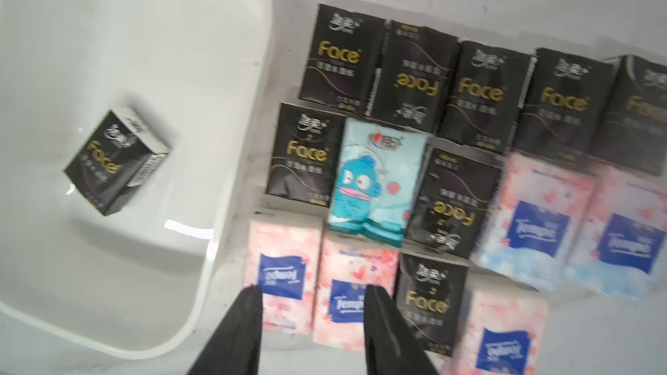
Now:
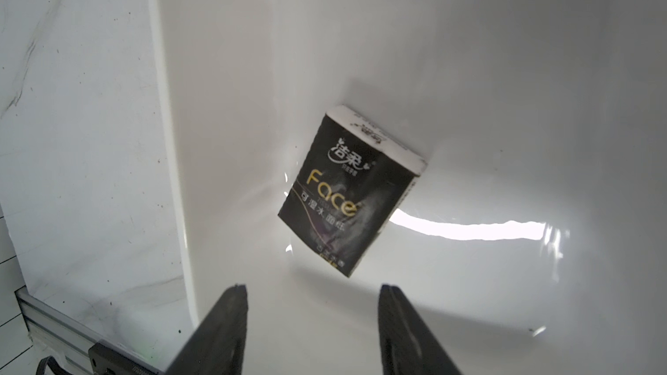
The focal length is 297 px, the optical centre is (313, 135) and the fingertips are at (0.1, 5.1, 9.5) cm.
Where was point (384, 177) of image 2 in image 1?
[137, 151]
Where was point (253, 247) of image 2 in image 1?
[34, 189]
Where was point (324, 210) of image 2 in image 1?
[95, 167]
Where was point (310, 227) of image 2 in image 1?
[84, 178]
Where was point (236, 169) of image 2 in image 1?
[33, 129]
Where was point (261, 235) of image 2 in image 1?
[47, 183]
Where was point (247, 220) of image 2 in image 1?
[38, 171]
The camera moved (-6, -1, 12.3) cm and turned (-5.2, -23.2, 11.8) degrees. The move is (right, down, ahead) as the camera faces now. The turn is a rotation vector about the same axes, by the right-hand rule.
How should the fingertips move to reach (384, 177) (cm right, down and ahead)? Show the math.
Match in image 1: (137, 151)
Lens distortion: small
Corrected for the turn = (137, 151) rotated by (5.2, 23.2, -11.8) degrees = (277, 143)
Shift in x = 277 - 384 = -107 px
Pixels from centre = 277 - 313 = -36 px
Depth = (focal length * move right - pixels from centre * move ahead) / shift = (297 * (-6) - (-36) * 12.3) / (-107) = (-1782 - (-442.8)) / (-107) = -1339.2 / (-107) = 12.5 cm
Right of the camera ~ 3.0 cm
Down from the camera ~ 1.6 cm
From the fingertips = (right, down, depth) - fingertips = (3.0, 1.6, 12.5) - (0.1, 5.1, 9.5) = (2.9, -3.5, 3.0) cm
If I closed now, would that point be between the fingertips? no
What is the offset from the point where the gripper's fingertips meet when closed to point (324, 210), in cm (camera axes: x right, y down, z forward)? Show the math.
Match in image 1: (95, 167)
Lens distortion: small
Corrected for the turn = (95, 167) rotated by (5.2, 23.2, -11.8) degrees = (251, 162)
Shift in x = 251 - 324 = -73 px
Pixels from centre = 251 - 313 = -62 px
Depth = (focal length * move right - pixels from centre * move ahead) / shift = (297 * (-6) - (-62) * 12.3) / (-73) = (-1782 - (-762.6)) / (-73) = -1019.4 / (-73) = 14.0 cm
Right of the camera ~ 0.5 cm
Down from the camera ~ 3.3 cm
From the fingertips = (right, down, depth) - fingertips = (0.5, 3.3, 14.0) - (0.1, 5.1, 9.5) = (0.4, -1.8, 4.5) cm
If I closed now, would that point be between the fingertips? no
